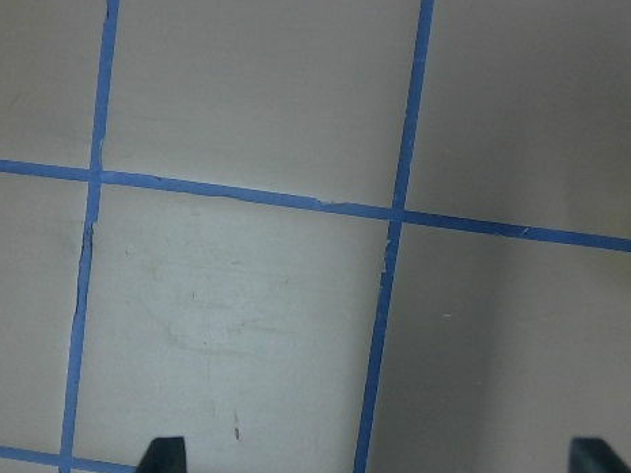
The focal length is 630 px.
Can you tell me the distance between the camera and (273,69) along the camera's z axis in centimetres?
48.2

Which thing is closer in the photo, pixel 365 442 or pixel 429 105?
pixel 429 105

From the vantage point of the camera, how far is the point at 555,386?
1.638 feet

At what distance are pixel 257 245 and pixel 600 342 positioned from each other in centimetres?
28.2

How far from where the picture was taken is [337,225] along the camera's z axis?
49.3 cm

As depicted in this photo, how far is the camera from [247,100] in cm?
48.5

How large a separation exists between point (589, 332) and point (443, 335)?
0.378 ft

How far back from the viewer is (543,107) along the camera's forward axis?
47.6 cm

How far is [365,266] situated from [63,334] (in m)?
0.250

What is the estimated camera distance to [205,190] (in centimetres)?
49.4

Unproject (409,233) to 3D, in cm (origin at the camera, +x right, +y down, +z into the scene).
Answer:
(7.3, -0.2, 49.1)

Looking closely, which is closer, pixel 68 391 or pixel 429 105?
pixel 429 105

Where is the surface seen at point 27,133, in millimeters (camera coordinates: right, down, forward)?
(-226, -81, 494)

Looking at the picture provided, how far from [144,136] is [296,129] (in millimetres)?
119

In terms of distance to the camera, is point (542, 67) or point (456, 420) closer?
point (542, 67)

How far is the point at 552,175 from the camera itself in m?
0.482

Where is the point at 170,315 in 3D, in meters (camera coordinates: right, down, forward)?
(-0.116, 0.063, 0.506)

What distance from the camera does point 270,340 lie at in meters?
0.505

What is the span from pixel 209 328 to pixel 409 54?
266 millimetres

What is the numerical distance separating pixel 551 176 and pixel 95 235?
14.18 inches

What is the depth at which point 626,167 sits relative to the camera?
18.84 inches
